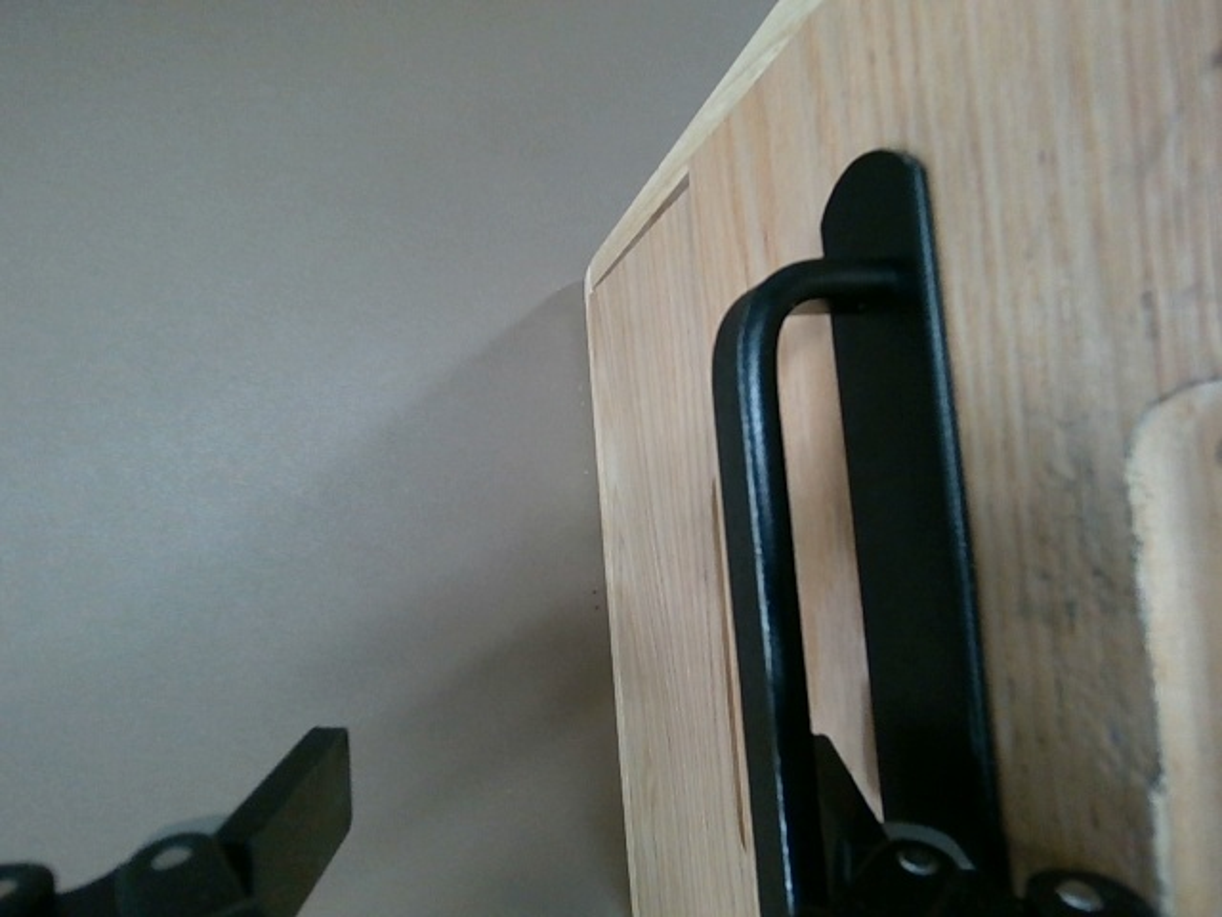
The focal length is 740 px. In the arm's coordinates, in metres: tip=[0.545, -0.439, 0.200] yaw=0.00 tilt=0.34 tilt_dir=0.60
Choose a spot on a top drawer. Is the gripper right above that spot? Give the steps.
Top drawer: at (1051, 287)
Spot straight below the gripper: (473, 592)
Offset right in the picture ≈ 0.054 m
Offset up in the picture ≈ 0.075 m
Picture right, in the arm's axes = (cos(yaw), sin(yaw)) = (cos(0.00), sin(0.00)) = (1.000, 0.000)
Picture up, in the arm's axes = (-sin(yaw), cos(yaw)) = (0.000, 1.000)
Move = offset right × picture right + offset up × picture up = 0.054 × (1.000, 0.000) + 0.075 × (0.000, 1.000) = (0.054, 0.075) m
Goal = tip + move = (0.545, -0.439) + (0.054, 0.075) = (0.599, -0.364) m
Length of the move = √(0.054² + 0.075²) = 0.092 m
Lined up (within 0.02 m)? 0.092 ≥ 0.02, so no
